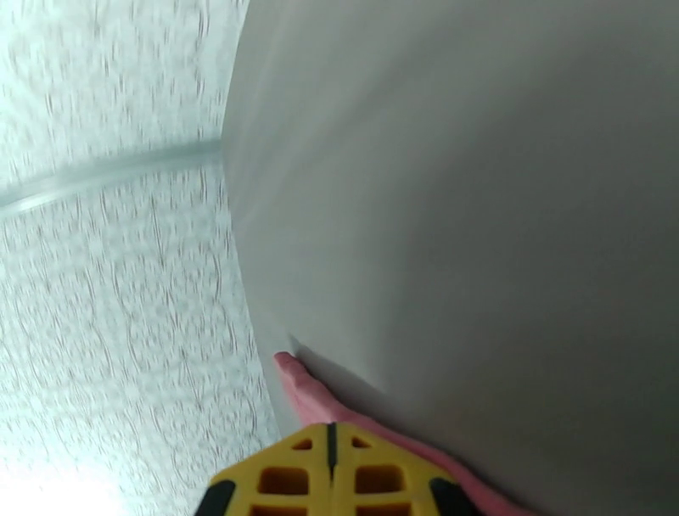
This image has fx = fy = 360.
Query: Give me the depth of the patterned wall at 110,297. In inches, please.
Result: 17.4 inches
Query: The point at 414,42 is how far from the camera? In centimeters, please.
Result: 5.1 centimeters
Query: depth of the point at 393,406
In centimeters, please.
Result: 9.1 centimeters
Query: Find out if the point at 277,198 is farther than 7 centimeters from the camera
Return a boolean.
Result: true
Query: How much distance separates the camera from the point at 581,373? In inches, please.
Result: 1.4 inches
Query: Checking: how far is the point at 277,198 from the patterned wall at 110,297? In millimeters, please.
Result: 416 millimeters
